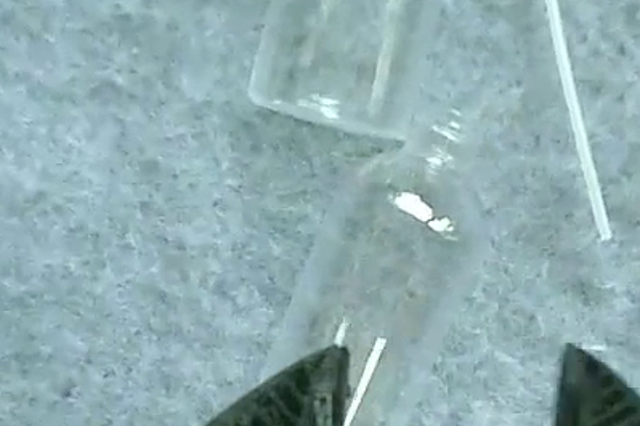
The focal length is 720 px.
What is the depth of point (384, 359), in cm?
21.6
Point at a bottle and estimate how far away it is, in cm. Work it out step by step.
Position in the image: (398, 253)
Edges: (301, 275), (441, 339)
Span in pixels = sqrt((441 - 301)^2 + (339 - 275)^2) = 154 px
Actual span ≈ 4.6 cm
Distance = focal length * actual span / span in pixels = 720 * 4.6 / 154 = 21.5 cm
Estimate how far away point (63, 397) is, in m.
0.22
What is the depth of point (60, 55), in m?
0.21
